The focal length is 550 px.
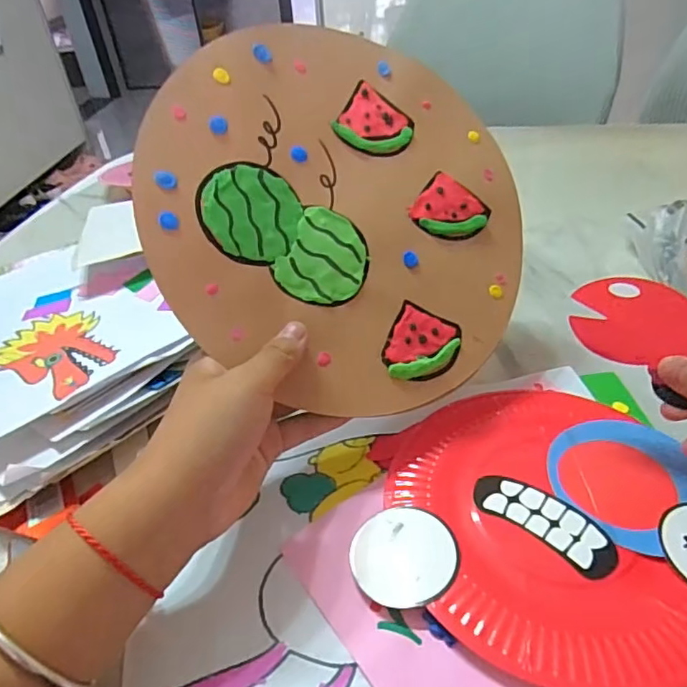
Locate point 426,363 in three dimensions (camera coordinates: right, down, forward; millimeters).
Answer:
(49, 12, 331)

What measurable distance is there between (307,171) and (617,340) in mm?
201

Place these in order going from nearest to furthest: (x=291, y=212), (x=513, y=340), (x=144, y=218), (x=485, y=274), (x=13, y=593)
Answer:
(x=13, y=593)
(x=144, y=218)
(x=291, y=212)
(x=485, y=274)
(x=513, y=340)

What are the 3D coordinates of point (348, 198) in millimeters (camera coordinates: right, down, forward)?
(3, -89, 340)

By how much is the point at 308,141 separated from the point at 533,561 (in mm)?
266

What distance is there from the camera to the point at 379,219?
0.34 metres

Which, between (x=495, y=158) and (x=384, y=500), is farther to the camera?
(x=495, y=158)

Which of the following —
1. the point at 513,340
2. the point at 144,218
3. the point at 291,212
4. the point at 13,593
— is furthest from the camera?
the point at 513,340

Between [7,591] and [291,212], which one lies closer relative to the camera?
[7,591]

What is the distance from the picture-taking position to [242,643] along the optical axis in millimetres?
265

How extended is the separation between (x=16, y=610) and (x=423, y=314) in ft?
0.81

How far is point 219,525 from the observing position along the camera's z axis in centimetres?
25.9

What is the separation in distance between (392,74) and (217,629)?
1.134 ft

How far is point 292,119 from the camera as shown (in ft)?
1.10

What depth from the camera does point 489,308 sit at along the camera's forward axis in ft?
1.16

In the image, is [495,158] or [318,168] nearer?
[318,168]

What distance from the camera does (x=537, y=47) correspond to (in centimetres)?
108.0

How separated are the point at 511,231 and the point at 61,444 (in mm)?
316

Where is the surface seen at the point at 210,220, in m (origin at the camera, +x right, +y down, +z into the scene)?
(-0.072, -0.067, 0.302)

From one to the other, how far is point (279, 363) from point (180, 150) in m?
0.13

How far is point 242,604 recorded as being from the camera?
0.915 feet

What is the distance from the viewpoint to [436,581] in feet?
0.88

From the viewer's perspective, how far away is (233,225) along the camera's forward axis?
12.11 inches
